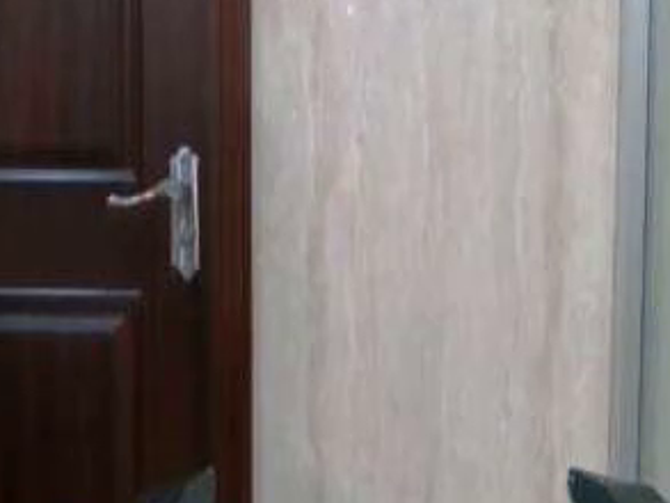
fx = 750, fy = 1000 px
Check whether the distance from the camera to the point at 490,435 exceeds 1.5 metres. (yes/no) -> No
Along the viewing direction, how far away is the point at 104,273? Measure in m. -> 1.148 metres
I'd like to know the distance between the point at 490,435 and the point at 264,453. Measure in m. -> 0.324 metres
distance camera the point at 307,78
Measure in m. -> 1.030 metres
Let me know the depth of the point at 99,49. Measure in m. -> 1.132 metres
